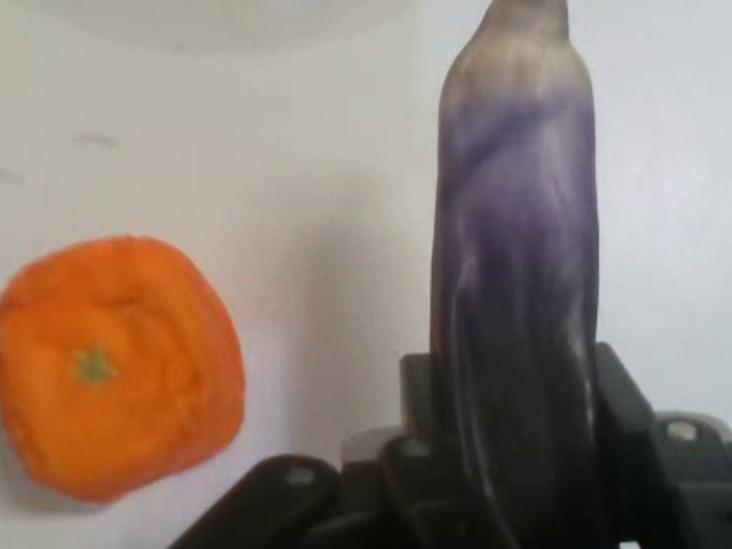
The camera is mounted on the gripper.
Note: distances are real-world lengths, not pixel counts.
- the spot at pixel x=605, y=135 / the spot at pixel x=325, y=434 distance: 12.0 cm.
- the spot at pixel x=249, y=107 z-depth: 29.8 cm.
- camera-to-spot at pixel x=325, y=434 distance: 28.4 cm.
